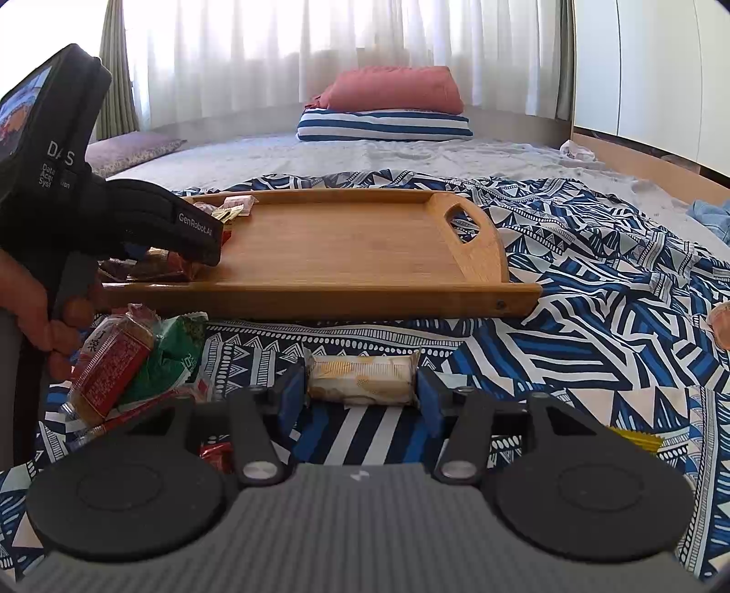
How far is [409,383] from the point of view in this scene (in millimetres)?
139

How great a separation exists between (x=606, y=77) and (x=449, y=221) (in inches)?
50.26

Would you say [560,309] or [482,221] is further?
[482,221]

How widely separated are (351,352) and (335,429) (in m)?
0.05

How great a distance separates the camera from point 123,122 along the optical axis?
1.24 meters

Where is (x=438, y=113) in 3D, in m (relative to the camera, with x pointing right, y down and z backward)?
(0.289, -0.664, -1.134)

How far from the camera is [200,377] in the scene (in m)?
0.17

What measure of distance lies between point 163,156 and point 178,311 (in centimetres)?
136.8

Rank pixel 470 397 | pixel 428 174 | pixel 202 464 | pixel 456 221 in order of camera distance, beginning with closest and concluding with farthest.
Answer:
pixel 202 464
pixel 470 397
pixel 456 221
pixel 428 174

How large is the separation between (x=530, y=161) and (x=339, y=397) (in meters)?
0.95

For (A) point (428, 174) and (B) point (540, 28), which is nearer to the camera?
(A) point (428, 174)

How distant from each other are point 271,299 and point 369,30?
1.58 meters

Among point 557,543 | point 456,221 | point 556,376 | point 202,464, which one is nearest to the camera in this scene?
point 557,543

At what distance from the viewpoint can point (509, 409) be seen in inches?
3.20

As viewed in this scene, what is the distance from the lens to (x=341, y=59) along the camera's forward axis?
1.30 metres

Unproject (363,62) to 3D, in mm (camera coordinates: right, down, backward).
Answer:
(11, -1056, -1320)

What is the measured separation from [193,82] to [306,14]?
0.64 metres

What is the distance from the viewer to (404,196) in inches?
16.59

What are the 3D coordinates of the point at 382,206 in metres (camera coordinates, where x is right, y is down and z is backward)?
(0.026, -0.103, -0.408)

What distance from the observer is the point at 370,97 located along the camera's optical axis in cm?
111.8

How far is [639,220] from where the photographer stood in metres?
0.43

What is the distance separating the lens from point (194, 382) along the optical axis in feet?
0.54
